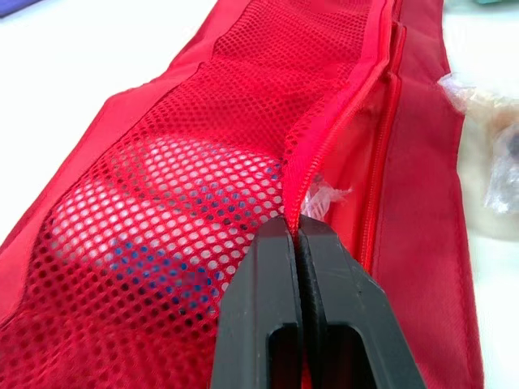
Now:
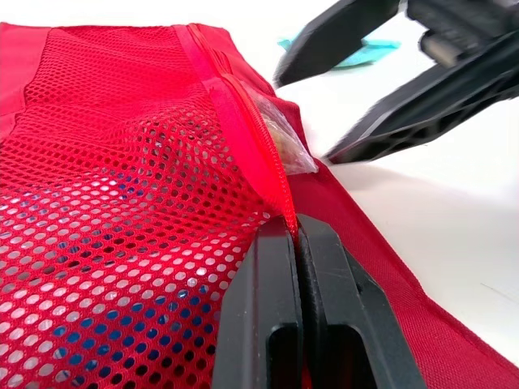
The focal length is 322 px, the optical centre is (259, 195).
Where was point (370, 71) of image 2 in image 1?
out of view
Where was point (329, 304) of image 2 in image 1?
on the gripper
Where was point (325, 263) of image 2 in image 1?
on the gripper
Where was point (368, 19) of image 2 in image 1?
out of view
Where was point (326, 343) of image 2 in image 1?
on the gripper
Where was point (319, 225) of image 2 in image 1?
on the gripper
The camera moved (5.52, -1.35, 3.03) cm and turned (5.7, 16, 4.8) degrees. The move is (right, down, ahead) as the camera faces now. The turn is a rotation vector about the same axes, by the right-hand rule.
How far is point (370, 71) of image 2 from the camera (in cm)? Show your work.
In image 1: out of view, so can't triangulate
Depth ~ 26.1 cm
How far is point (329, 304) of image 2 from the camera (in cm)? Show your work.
In image 1: it moves with the camera, so can't triangulate
Depth ~ 5.8 cm
